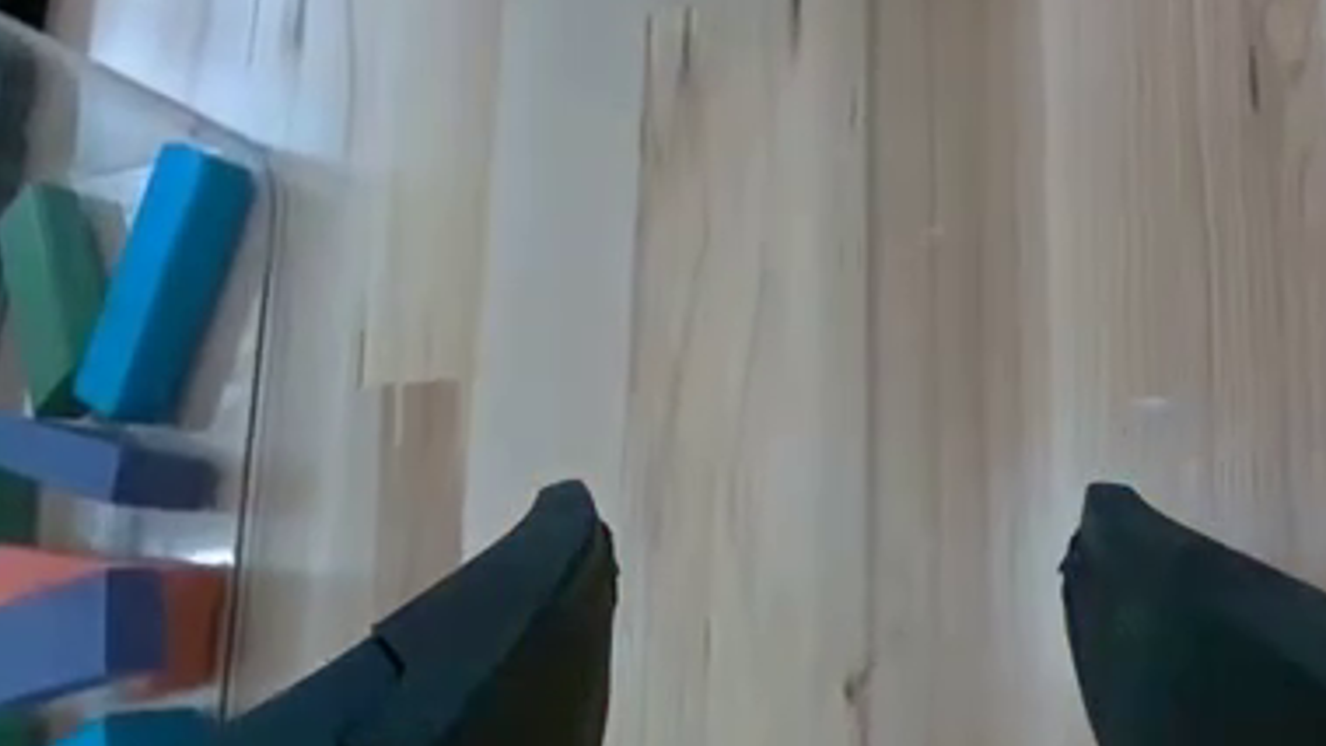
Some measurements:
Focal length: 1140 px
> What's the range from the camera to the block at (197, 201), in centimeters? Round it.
approx. 30 centimeters
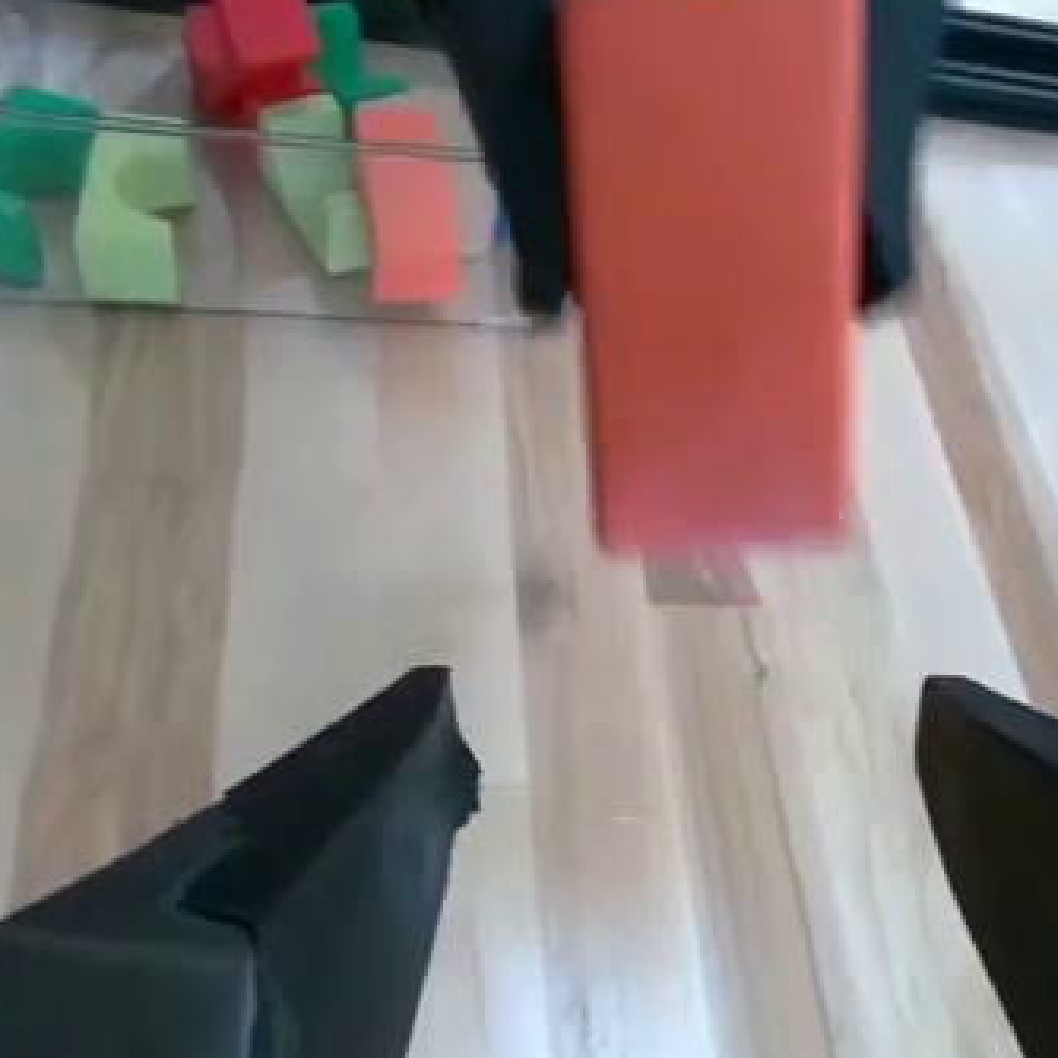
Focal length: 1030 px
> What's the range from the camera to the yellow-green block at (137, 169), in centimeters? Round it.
approx. 35 centimeters
